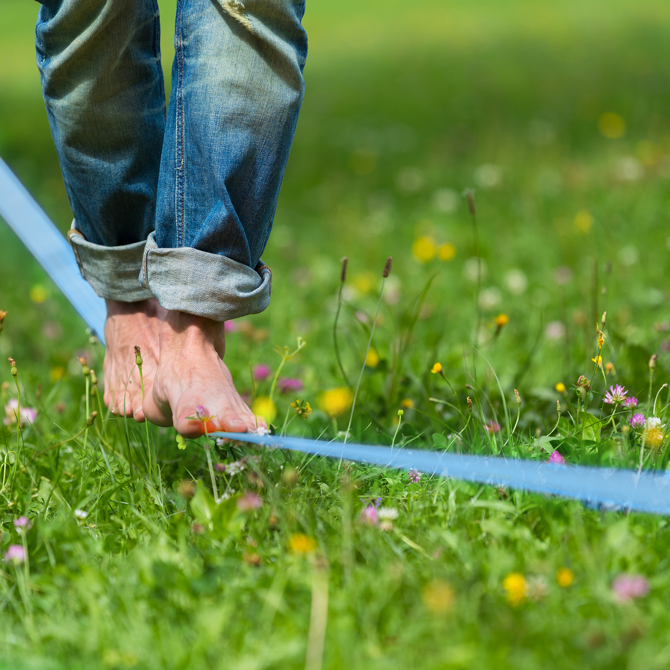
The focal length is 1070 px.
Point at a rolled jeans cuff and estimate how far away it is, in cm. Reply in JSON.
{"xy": [204, 282], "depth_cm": 145.5}
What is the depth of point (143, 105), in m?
1.610
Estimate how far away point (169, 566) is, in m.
1.261
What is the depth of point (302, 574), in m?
1.245
